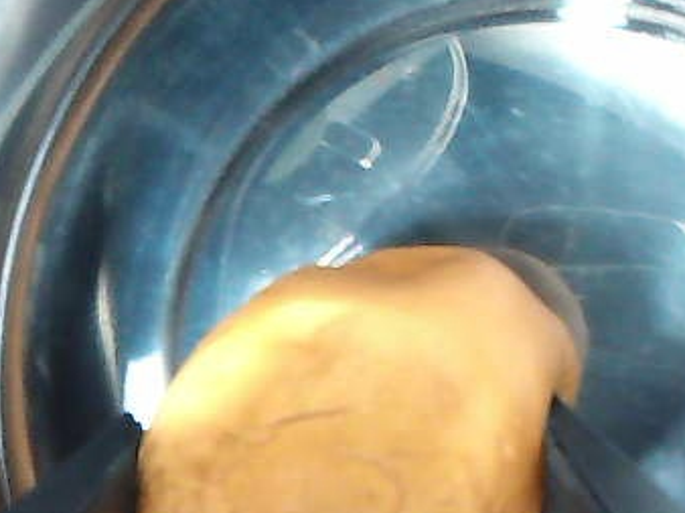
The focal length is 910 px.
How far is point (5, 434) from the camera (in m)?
0.168
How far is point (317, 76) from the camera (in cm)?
16.3
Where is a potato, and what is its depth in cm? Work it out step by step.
Position in the image: (343, 461)
Edges: (140, 457), (540, 507)
Size in the image = sqrt((540 - 140)**2 + (507 - 457)**2) = 403 px
Physical size ~ 4.7 cm
Distance = focal length * physical size / size in the image = 910 * 4.7 / 403 = 10.6 cm
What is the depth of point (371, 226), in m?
0.158
